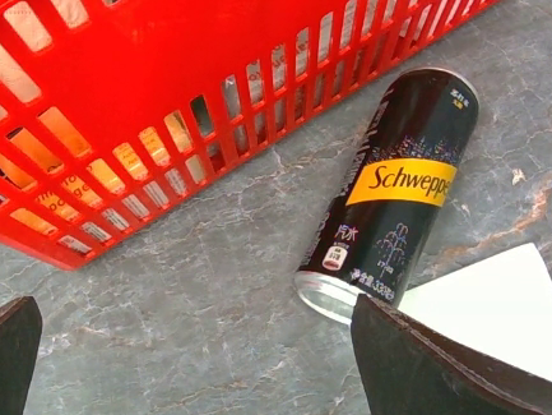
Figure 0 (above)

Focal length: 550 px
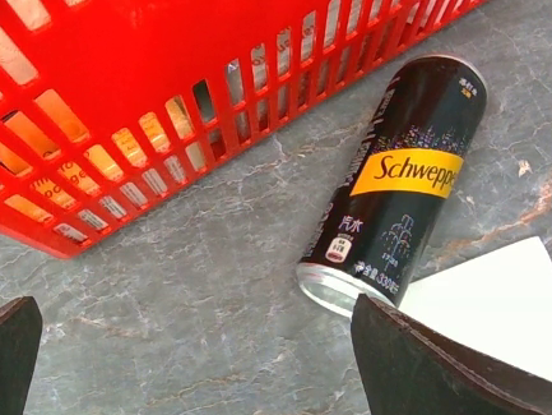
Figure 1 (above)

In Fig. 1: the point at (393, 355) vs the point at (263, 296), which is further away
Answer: point at (263, 296)
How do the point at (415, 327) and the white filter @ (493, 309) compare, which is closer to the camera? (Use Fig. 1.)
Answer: point at (415, 327)
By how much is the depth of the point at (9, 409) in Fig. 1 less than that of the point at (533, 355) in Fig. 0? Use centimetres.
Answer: 19.8
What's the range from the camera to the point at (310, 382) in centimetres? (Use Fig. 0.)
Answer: 31.5
